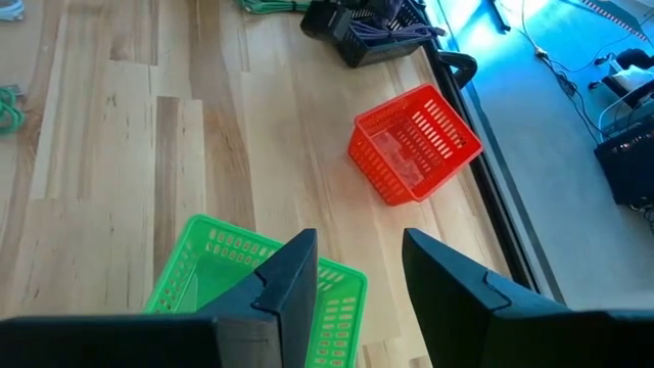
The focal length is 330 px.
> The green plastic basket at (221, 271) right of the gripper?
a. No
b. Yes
a.
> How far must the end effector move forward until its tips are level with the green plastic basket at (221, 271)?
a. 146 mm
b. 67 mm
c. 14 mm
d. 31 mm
a.
